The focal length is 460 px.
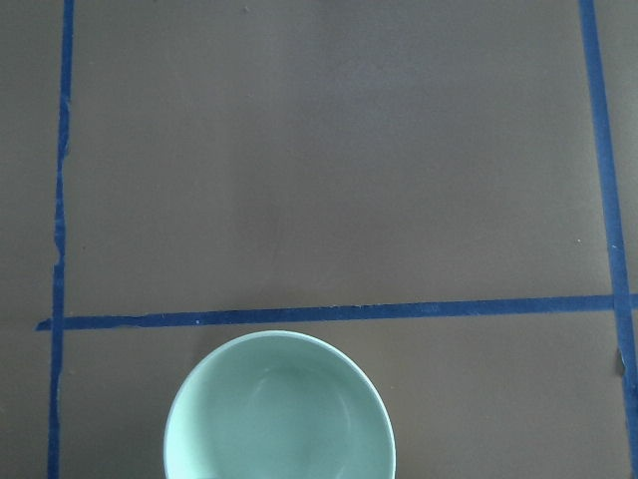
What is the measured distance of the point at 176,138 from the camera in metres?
0.35

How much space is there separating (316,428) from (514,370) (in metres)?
0.14

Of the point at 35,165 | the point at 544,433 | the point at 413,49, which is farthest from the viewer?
the point at 35,165

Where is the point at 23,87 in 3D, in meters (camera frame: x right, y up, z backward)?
(-0.245, 0.124, -0.378)

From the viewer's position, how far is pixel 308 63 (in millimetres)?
344

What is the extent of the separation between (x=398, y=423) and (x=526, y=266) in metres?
0.14

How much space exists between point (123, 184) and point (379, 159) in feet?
0.65

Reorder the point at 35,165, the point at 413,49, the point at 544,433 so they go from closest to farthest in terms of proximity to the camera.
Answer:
the point at 544,433 < the point at 413,49 < the point at 35,165

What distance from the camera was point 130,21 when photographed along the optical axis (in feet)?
1.21

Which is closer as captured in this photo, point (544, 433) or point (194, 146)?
point (544, 433)

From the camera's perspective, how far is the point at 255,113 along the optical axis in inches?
13.63

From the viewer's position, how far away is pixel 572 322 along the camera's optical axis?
11.82 inches

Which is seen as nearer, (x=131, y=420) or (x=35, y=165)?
(x=131, y=420)

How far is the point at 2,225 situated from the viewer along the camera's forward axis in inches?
14.47

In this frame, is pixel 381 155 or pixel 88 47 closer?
pixel 381 155

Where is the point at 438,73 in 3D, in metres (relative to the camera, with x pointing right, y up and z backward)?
(0.084, 0.118, -0.329)

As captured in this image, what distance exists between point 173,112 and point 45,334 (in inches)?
7.75

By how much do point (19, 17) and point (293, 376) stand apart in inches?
14.68

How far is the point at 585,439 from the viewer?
0.958 ft

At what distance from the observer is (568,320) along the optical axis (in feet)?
0.99

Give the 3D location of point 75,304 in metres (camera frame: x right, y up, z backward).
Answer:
(-0.187, -0.051, -0.351)

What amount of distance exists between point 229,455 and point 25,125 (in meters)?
0.30

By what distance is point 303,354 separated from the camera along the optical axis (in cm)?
29.6
